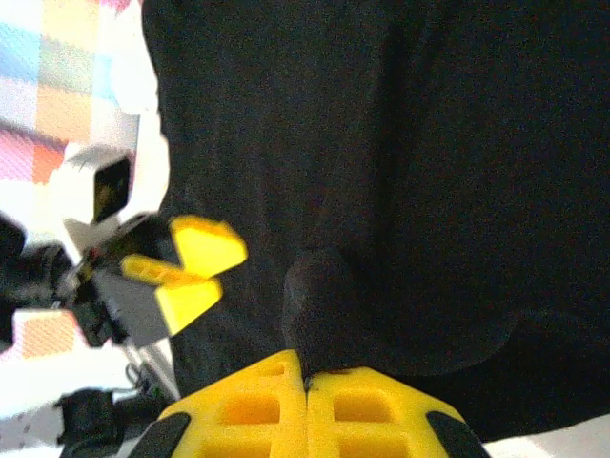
Input: Need depth of pixel (108,312) from the camera.
a. 3.8 inches b. 6.1 inches c. 2.4 inches d. 9.7 inches
Output: d.
Input: In terms of distance to the camera, which is greater: pixel (543,220) or pixel (424,119)?
a. pixel (543,220) b. pixel (424,119)
Output: b.
Input: Need the closer of pixel (396,40) and pixel (160,356) to the camera.
a. pixel (396,40) b. pixel (160,356)
Output: a.
